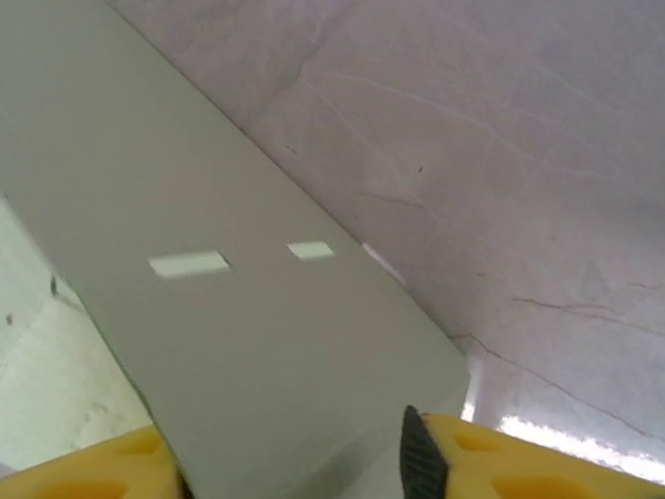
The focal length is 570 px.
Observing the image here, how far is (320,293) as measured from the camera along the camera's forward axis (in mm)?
134

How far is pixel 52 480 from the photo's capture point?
0.068m

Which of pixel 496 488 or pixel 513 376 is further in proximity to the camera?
pixel 513 376

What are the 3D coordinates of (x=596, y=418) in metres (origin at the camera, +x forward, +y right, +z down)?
(0.141, 0.063, 0.040)

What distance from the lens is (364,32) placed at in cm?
15.6

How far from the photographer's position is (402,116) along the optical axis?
15.4 centimetres

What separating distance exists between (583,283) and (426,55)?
0.224 ft

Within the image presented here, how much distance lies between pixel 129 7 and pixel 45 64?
0.080m

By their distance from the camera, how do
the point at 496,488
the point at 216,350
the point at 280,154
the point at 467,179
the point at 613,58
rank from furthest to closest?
the point at 280,154 > the point at 467,179 > the point at 613,58 > the point at 216,350 > the point at 496,488

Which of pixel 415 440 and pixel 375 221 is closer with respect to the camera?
pixel 415 440

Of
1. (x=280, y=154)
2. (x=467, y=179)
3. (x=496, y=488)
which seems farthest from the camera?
(x=280, y=154)

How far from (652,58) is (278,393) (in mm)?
102

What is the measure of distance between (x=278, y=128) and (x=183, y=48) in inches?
2.00

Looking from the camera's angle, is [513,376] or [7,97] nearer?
[7,97]

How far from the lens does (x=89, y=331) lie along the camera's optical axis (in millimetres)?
88

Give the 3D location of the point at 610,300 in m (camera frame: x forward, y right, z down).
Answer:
(0.134, 0.064, 0.012)

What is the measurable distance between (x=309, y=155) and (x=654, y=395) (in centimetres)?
10.8

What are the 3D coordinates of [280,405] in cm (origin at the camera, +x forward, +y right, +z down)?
(9.7, -0.9, 2.6)

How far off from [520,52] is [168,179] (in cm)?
8.8

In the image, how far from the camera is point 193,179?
0.140 m

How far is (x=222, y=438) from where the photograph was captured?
0.084 meters

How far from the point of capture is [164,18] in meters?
0.197

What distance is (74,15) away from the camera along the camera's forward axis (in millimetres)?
180
